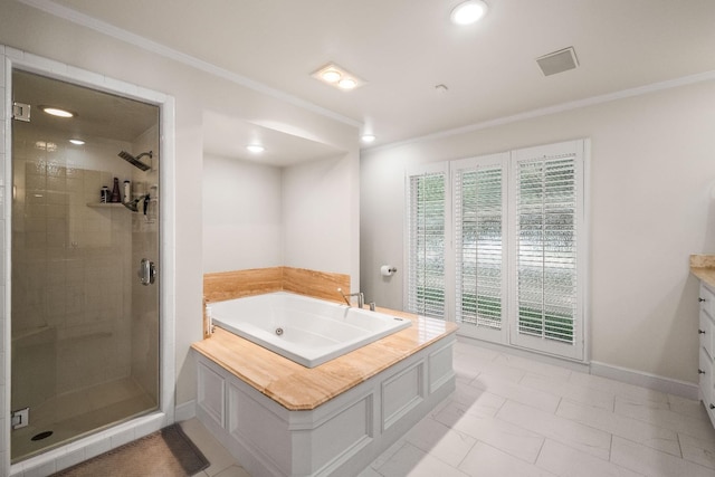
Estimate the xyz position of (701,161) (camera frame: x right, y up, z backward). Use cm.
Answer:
(265, 59, -246)

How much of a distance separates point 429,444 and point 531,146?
9.28ft

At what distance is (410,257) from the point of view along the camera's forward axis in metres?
4.08

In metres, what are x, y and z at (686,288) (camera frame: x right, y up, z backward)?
(2.60, -0.40, -2.52)

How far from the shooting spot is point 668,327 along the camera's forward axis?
2.60 meters

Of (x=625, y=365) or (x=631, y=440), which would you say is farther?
(x=625, y=365)

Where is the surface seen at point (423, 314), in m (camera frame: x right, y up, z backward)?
(0.82, -0.94, -3.94)

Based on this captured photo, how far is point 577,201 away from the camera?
2934 mm

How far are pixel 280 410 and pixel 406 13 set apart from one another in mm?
2178

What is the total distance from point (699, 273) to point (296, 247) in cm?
374

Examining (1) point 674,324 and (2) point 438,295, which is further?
(2) point 438,295

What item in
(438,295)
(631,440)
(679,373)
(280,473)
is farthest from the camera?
(438,295)

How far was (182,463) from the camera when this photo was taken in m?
1.83

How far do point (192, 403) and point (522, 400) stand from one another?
97.8 inches

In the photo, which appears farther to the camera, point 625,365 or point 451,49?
point 625,365

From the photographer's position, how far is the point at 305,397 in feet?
5.13

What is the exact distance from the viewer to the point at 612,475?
174 centimetres

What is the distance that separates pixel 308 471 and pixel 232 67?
102 inches

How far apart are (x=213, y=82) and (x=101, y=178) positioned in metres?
1.03

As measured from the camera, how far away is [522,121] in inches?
129

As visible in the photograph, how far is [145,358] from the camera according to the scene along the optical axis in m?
2.27

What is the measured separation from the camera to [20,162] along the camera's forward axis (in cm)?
175

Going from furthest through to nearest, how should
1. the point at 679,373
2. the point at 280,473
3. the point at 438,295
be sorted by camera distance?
the point at 438,295, the point at 679,373, the point at 280,473
